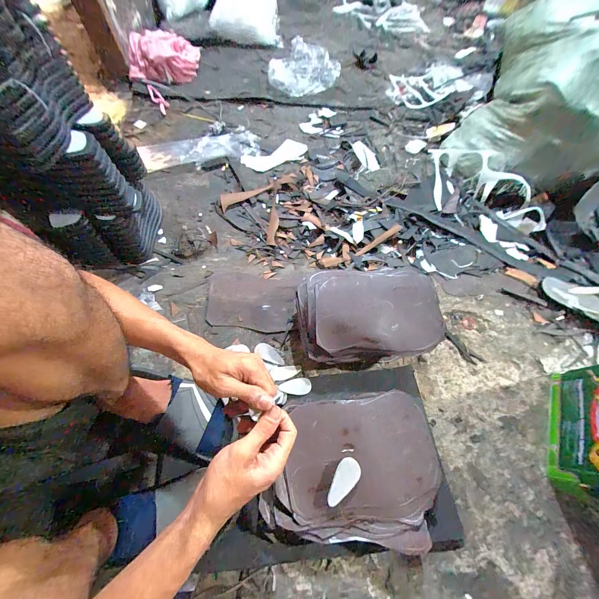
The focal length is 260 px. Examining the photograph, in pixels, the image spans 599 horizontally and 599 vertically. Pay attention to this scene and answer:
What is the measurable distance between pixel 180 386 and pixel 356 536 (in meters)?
0.380

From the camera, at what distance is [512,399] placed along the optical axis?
0.548m

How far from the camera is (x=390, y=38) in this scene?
1.309m

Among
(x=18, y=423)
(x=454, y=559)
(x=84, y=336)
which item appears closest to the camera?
(x=84, y=336)

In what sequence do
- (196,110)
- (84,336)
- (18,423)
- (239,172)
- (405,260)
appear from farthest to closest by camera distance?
(196,110)
(239,172)
(405,260)
(18,423)
(84,336)

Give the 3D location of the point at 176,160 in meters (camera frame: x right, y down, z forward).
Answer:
(-0.431, -0.486, 0.902)

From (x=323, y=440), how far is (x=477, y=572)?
0.320 m

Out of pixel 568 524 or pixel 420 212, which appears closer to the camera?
pixel 568 524

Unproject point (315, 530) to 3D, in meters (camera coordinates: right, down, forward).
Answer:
(0.025, 0.362, 0.403)

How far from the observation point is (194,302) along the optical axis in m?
0.622

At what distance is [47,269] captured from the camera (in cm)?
16.4

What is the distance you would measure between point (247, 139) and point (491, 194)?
2.805ft

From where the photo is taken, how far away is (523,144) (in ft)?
2.452

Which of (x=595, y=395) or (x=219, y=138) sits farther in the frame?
(x=219, y=138)

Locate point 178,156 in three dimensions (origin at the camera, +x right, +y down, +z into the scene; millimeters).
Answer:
(-429, -507, 911)

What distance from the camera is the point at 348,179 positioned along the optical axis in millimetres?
862

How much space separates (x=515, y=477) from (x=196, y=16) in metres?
2.297

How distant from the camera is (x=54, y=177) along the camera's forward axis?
494mm

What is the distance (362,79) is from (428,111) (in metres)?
0.319

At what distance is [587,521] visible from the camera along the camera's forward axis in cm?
45.4

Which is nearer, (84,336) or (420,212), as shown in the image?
(84,336)

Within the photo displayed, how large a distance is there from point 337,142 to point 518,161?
1.886ft

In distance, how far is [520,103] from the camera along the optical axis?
74.6 centimetres
